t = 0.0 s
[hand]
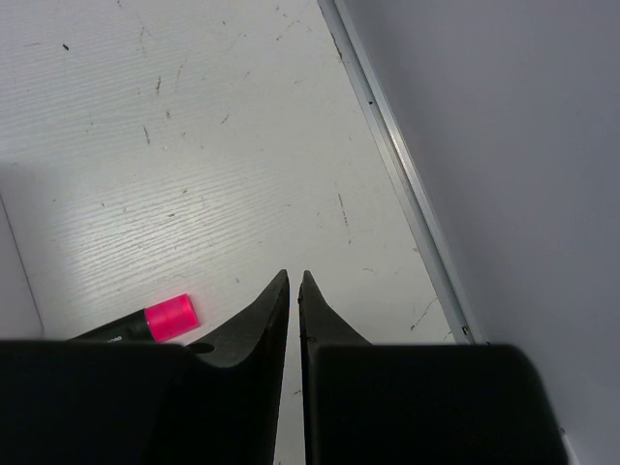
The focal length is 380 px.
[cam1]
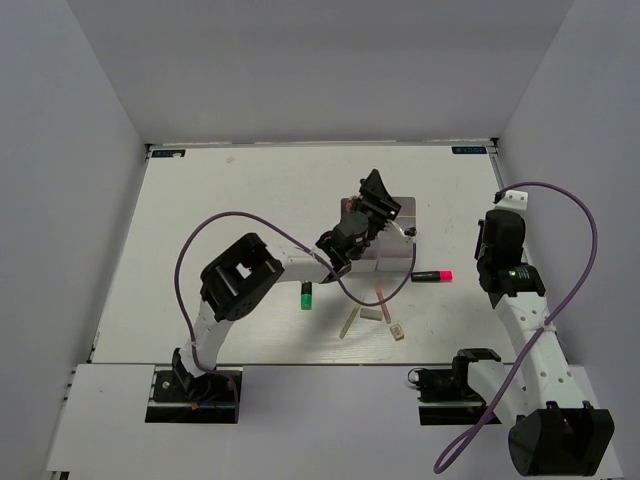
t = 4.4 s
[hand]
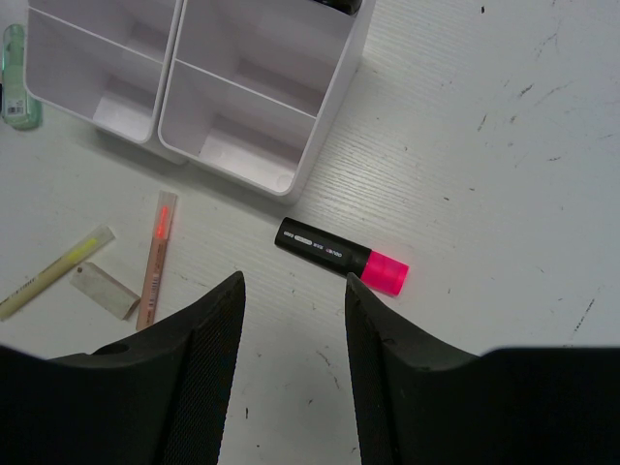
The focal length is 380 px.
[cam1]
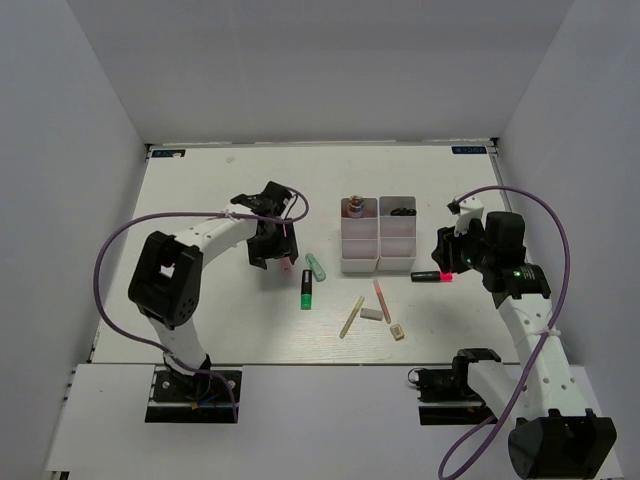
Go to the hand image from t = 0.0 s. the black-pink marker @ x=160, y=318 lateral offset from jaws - Left: 10.3 centimetres
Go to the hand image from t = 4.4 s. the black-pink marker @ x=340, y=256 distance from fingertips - 14.7 centimetres
